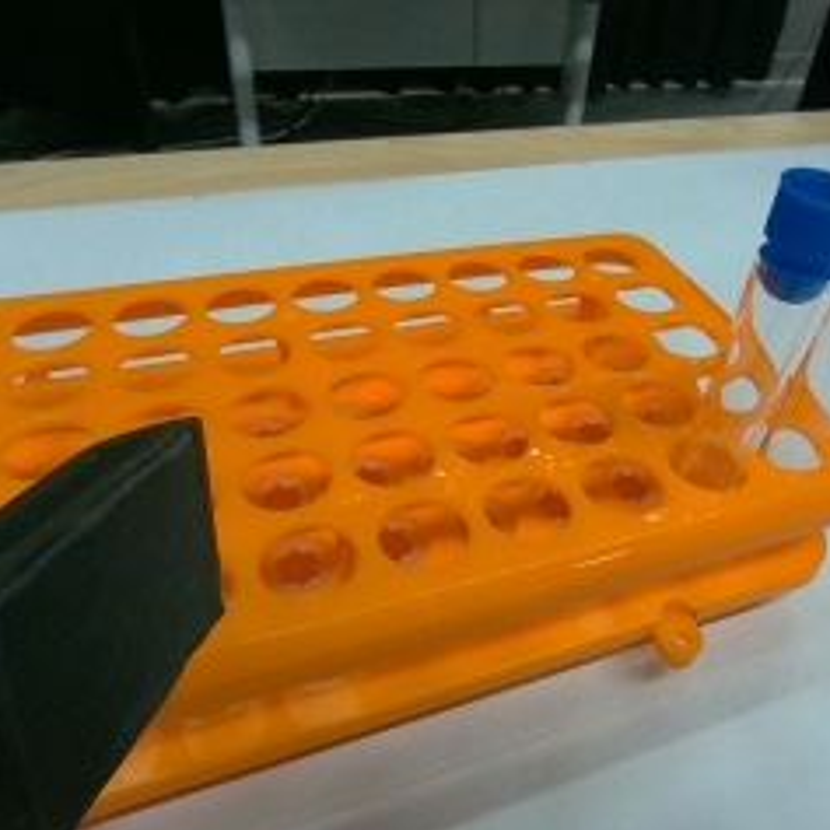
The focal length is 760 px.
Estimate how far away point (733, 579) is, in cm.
18.2
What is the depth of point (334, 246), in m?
0.322
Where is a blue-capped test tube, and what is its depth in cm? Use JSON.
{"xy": [821, 201], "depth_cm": 12.5}
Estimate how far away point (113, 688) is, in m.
0.068
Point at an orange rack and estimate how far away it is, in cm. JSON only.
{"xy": [446, 393], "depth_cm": 18.8}
